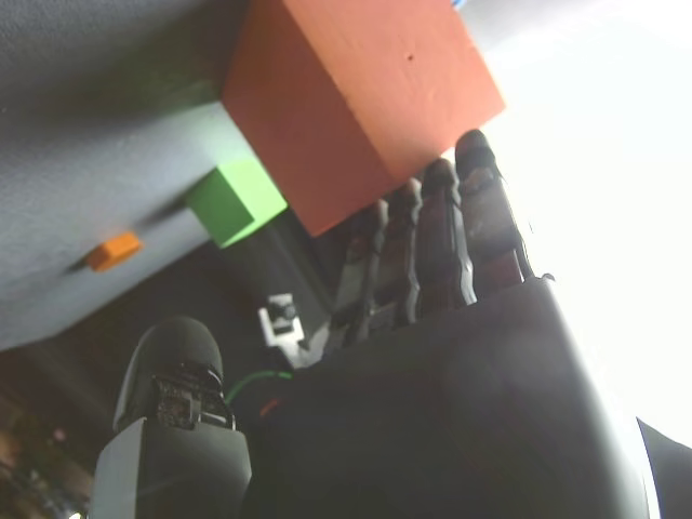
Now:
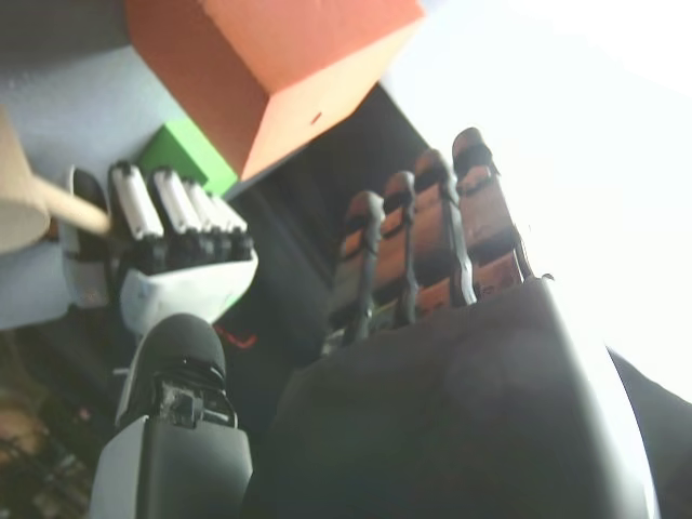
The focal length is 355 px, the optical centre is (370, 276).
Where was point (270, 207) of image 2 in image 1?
[274, 229]
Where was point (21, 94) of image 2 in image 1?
[121, 150]
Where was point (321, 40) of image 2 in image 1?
[429, 139]
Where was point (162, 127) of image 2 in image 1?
[214, 169]
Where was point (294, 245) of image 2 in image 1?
[295, 268]
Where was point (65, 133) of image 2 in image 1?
[139, 178]
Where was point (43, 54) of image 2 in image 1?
[153, 118]
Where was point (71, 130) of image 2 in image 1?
[145, 175]
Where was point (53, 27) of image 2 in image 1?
[170, 97]
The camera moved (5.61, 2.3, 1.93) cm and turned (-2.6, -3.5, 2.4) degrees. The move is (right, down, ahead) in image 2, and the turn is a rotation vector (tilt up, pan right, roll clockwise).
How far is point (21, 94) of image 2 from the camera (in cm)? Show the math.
In image 1: (121, 150)
Lens distortion: too large to triangulate
Depth ≈ 18.3 cm
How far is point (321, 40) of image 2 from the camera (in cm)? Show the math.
In image 1: (429, 139)
Lens distortion: small
With the camera's turn undone = (429, 139) rotated by (2.6, 3.5, -2.4) degrees = (447, 115)
Disparity in x = 447 - 321 = 126 px
Pixels from centre = 447 - 370 = 77 px
Depth = (focal length * move right - pixels from centre * move ahead) / disparity = (355 * 5.61 - 77 * 1.93) / 126 = (1991.55 - 148.61) / 126 = 1842.94 / 126 = 14.6 cm
